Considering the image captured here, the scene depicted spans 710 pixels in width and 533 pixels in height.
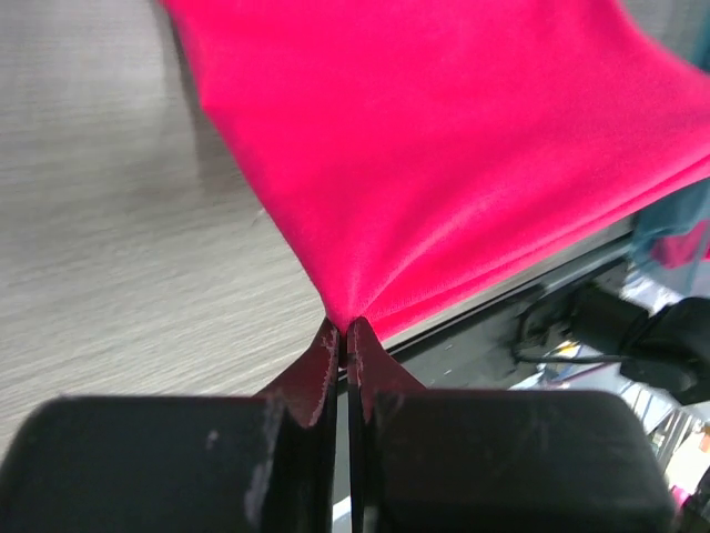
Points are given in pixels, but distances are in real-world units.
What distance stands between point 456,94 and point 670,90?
0.350 feet

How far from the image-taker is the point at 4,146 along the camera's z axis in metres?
0.144

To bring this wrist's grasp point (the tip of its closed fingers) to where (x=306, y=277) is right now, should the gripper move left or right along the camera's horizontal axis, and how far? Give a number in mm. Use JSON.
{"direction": "left", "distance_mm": 24}

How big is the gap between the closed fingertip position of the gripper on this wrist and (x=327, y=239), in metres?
0.029

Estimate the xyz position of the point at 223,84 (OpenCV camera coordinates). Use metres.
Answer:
(-0.050, -0.069, 0.163)

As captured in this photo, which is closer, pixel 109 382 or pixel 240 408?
pixel 240 408

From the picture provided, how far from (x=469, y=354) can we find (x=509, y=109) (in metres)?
0.227

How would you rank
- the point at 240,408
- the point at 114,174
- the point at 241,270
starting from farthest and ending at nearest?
the point at 241,270, the point at 114,174, the point at 240,408

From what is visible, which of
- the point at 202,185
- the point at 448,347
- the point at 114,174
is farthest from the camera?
the point at 448,347

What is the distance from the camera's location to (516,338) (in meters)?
0.413

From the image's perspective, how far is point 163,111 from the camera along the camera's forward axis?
0.168 m

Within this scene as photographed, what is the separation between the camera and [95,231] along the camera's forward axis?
0.170 meters

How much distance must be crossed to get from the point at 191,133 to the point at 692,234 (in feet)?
1.707

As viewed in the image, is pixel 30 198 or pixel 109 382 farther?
pixel 109 382

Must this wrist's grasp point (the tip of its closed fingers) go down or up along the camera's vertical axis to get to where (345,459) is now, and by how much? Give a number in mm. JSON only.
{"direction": "down", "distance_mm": 117}

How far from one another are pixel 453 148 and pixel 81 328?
0.174 metres

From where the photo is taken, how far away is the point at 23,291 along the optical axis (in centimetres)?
16.3

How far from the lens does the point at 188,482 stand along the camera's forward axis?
0.029m

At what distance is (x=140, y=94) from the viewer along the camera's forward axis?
0.162m

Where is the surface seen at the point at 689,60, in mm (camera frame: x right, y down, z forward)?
(318, -198, 411)

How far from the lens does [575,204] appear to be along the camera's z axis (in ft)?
0.621

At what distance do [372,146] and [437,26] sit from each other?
81 millimetres

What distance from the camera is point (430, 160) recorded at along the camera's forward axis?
18.0 cm

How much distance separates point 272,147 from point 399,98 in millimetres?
66

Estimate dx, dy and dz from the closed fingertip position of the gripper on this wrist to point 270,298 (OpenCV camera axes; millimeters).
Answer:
(-42, -3, 82)

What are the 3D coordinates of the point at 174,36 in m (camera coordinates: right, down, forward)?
(-0.068, -0.087, 0.161)

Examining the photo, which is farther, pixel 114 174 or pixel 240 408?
pixel 114 174
